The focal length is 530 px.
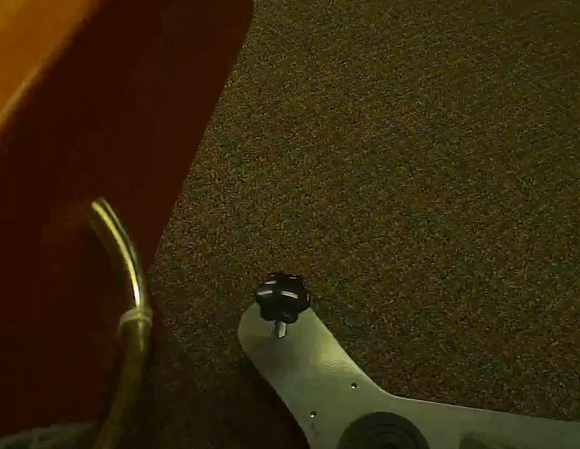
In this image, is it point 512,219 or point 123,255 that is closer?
point 123,255

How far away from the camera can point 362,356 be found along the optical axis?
703mm

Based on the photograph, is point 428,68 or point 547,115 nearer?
point 547,115

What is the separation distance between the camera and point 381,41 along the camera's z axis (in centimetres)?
115.2

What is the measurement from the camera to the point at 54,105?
0.112 metres

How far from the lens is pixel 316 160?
0.927 meters

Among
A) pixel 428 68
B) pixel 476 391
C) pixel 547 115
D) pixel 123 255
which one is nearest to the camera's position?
pixel 123 255

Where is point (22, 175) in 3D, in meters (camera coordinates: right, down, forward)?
(-0.053, -0.011, 0.104)

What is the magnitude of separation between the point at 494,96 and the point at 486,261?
1.347 feet

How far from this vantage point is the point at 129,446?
0.613m

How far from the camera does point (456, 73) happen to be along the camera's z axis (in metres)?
1.095

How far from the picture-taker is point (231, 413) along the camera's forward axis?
64.5cm

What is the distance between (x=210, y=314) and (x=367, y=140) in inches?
17.22

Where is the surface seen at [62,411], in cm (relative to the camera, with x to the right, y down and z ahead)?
(-5.7, 4.6, 12.4)

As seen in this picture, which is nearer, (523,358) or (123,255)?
(123,255)

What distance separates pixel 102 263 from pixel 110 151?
2.9cm

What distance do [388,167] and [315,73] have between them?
28.1cm

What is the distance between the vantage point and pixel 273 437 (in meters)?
0.627

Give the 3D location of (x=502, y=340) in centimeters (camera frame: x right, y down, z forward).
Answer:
(30.2, 15.9, 72.3)

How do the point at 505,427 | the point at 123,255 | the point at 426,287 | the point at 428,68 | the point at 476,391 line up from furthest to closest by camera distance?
the point at 428,68 > the point at 426,287 > the point at 476,391 > the point at 505,427 > the point at 123,255

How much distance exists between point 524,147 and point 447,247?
0.294 meters

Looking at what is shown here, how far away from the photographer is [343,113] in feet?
3.302

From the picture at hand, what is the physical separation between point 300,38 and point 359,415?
846mm
